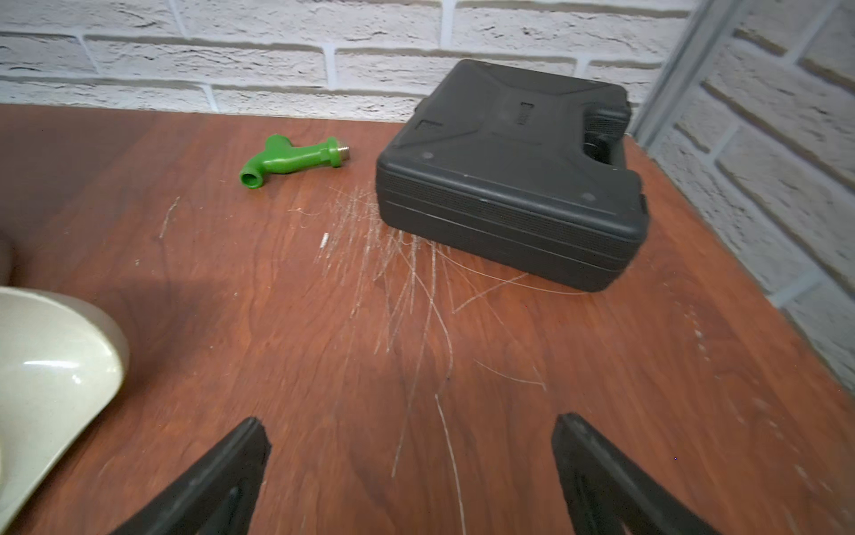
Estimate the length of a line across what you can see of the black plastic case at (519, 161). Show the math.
True span: about 17.7 cm
Edges: (406, 123), (647, 204)
Apparent span = sqrt((647 - 406)^2 + (204 - 123)^2) = 254 px
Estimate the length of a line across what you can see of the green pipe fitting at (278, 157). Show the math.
True span: about 9.1 cm
Edges: (243, 167), (338, 142)
Apparent span = sqrt((338 - 243)^2 + (167 - 142)^2) = 98 px
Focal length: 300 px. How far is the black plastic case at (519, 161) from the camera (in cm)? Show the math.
Distance = focal length * true span / apparent span = 300 * 17.7 / 254 = 20.9 cm
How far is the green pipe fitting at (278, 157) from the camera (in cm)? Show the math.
Distance = focal length * true span / apparent span = 300 * 9.1 / 98 = 27.9 cm
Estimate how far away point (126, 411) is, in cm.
16.3
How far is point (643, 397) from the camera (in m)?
0.17
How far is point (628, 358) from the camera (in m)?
0.19
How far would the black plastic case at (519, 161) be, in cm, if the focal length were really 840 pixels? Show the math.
Distance = focal length * true span / apparent span = 840 * 17.7 / 254 = 58.5 cm
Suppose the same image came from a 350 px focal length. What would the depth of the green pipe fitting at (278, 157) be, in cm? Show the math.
Distance = focal length * true span / apparent span = 350 * 9.1 / 98 = 32.5 cm
